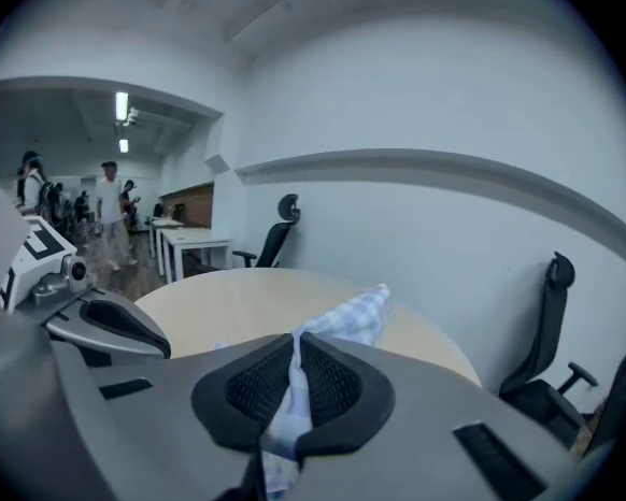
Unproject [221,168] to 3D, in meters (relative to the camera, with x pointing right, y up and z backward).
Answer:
(-0.997, 0.917, -1.525)

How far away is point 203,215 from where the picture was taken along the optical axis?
7.500 ft

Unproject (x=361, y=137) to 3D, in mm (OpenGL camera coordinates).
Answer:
(297, 665, -840)

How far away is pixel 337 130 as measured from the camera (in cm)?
91.1

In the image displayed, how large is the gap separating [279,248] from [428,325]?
1115mm

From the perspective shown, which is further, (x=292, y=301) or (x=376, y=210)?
(x=376, y=210)

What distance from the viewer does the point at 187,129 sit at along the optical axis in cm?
232.0

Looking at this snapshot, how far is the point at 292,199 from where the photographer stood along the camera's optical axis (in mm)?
1020

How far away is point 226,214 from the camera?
1.616m

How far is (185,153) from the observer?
2460 mm

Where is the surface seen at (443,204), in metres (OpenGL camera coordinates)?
(0.736, 0.256, -0.778)

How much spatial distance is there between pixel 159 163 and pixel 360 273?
21.983 feet

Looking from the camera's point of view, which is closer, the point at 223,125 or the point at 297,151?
the point at 297,151

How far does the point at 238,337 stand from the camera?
12.76 inches

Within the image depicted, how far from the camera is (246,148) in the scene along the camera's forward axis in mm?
1369

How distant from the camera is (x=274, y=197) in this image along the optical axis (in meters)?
1.403

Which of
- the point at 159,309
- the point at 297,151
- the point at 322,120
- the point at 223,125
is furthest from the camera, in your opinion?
the point at 223,125

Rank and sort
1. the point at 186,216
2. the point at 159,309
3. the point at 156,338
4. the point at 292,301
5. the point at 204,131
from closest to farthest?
the point at 156,338 → the point at 159,309 → the point at 292,301 → the point at 204,131 → the point at 186,216

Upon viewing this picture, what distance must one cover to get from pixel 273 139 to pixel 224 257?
50.49 inches

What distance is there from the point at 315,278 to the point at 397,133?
2.960ft

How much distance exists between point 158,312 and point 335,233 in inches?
41.07

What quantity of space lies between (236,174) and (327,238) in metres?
1.202
